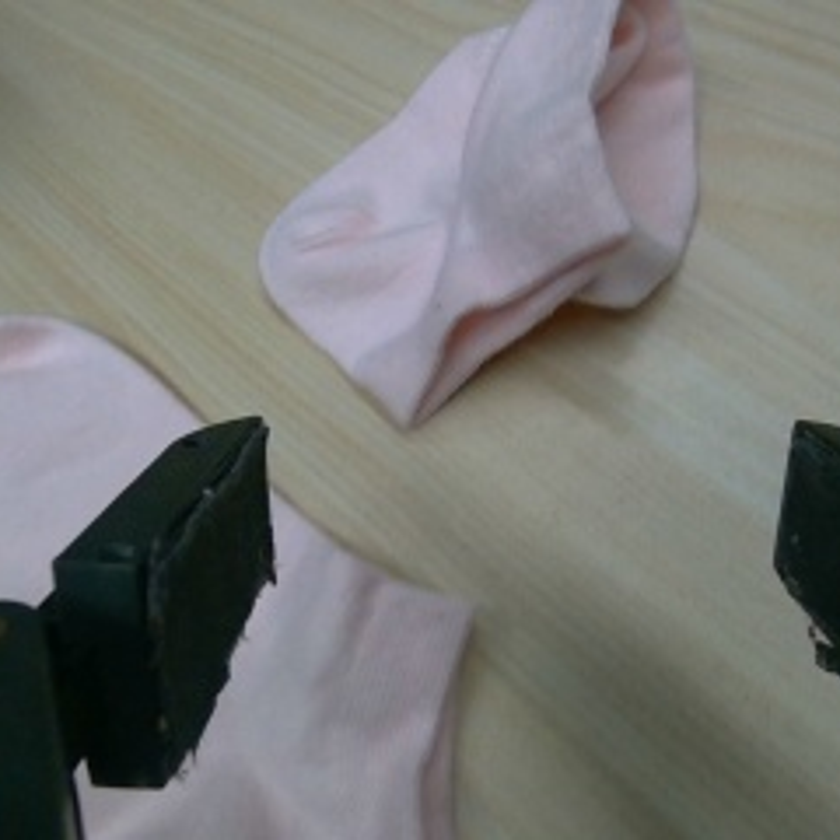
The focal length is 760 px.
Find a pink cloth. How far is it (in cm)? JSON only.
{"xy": [505, 208], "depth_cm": 14.9}
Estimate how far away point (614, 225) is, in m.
0.134
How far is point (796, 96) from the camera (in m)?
0.182
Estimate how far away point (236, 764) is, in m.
0.143
